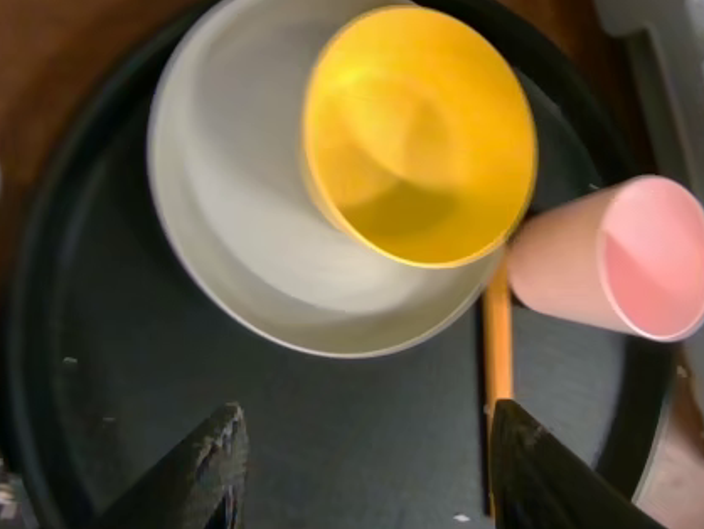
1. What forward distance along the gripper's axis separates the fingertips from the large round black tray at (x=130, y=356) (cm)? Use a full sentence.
Along where the gripper points, the separation between its tips and the large round black tray at (x=130, y=356) is 12.1 centimetres.
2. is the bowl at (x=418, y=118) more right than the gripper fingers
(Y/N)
Y
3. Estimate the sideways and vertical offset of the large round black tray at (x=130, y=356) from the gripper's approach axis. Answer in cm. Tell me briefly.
Shift 10.6 centimetres to the left and 8.0 centimetres down.
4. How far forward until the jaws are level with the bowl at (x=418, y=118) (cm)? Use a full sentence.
The along-axis distance from the fingertips to the bowl at (x=418, y=118) works out to 22.7 centimetres.
